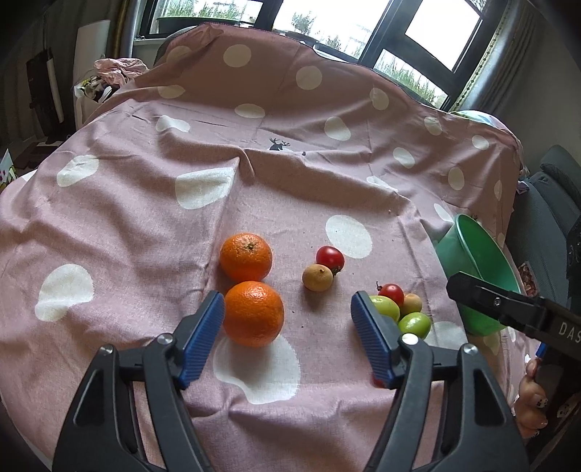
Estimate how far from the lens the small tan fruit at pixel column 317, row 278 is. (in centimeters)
Approximately 19.2 cm

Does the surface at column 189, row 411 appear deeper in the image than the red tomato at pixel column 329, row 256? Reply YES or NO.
NO

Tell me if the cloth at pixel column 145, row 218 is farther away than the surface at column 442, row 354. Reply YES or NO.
YES

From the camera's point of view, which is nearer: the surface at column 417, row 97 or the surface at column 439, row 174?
The surface at column 439, row 174

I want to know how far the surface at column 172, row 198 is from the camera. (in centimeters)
Approximately 20.5 cm

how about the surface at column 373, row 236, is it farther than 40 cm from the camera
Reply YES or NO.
NO

